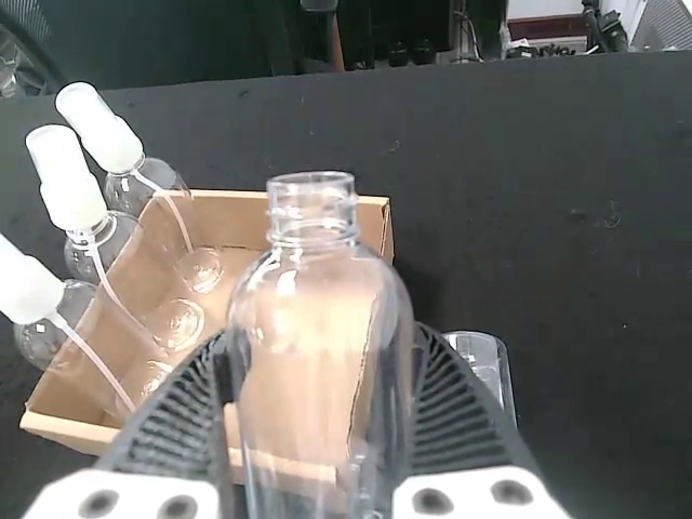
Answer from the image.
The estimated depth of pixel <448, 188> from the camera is 0.324 meters.
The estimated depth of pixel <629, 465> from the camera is 0.218 meters.
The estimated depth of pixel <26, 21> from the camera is 0.727 meters.
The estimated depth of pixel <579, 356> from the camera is 0.249 meters.
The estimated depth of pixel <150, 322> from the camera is 0.294 meters.
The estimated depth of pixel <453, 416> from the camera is 0.094 meters.
